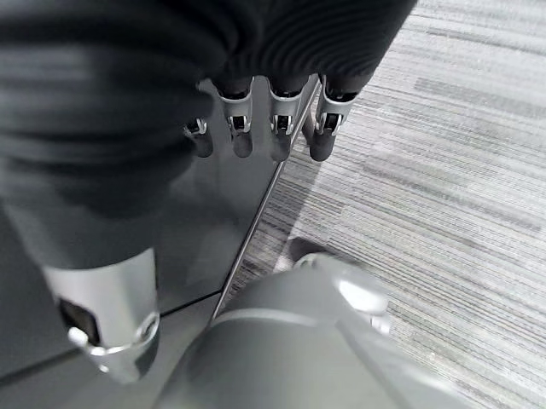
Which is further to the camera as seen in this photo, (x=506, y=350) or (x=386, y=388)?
(x=506, y=350)

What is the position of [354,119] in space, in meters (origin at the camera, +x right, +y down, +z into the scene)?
(0.215, -0.221, 0.619)

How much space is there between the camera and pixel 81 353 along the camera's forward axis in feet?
0.681

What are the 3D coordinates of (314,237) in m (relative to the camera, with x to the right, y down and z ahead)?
(0.123, 0.048, 0.611)

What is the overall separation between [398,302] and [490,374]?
0.613ft

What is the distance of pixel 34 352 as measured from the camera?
0.171 m

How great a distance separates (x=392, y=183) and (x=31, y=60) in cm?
62.2

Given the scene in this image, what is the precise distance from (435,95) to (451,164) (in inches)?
6.10

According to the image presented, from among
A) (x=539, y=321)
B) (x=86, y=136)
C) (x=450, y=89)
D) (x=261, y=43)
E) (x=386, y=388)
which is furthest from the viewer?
(x=450, y=89)

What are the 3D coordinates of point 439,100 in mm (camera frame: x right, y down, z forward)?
(374, -240, 564)

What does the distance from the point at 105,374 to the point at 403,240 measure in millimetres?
540

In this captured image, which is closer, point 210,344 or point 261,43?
point 261,43

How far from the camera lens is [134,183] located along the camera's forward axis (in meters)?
0.055

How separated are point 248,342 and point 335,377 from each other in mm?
55

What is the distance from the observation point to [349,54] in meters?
0.076

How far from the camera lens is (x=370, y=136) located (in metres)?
0.601

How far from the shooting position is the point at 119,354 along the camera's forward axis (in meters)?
0.079

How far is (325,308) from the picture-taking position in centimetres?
17.8

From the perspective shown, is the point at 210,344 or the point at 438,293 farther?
the point at 438,293

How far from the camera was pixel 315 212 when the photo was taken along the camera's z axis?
2.028 ft

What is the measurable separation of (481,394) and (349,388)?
52.0 cm

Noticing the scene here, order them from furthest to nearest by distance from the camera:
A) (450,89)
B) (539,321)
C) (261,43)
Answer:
(450,89), (539,321), (261,43)

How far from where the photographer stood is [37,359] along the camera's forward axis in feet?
0.574
